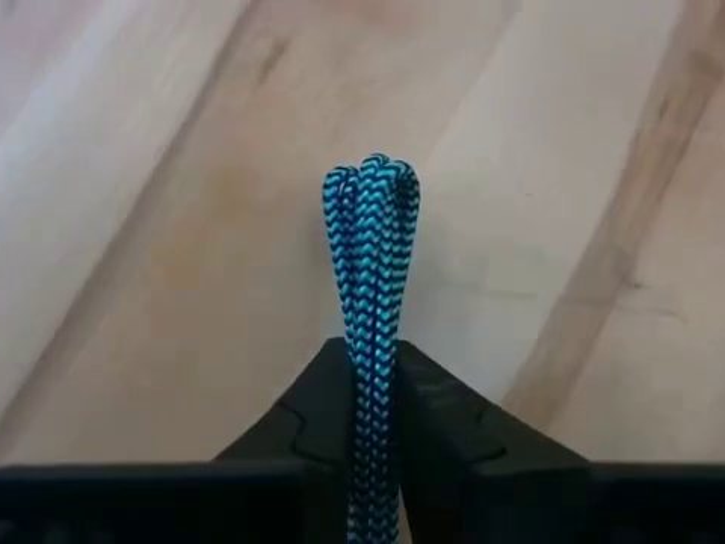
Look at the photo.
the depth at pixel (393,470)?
That's 0.092 metres.
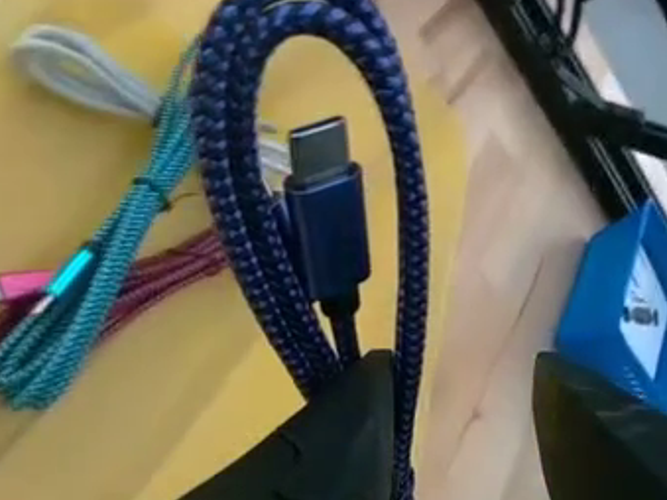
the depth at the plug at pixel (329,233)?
That's 0.090 metres.
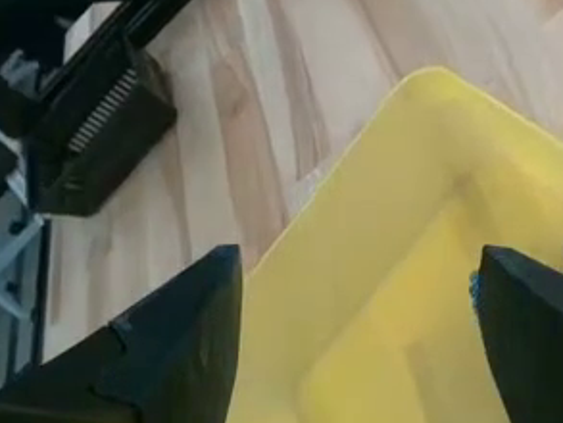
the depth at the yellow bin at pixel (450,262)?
That's 0.291 metres.
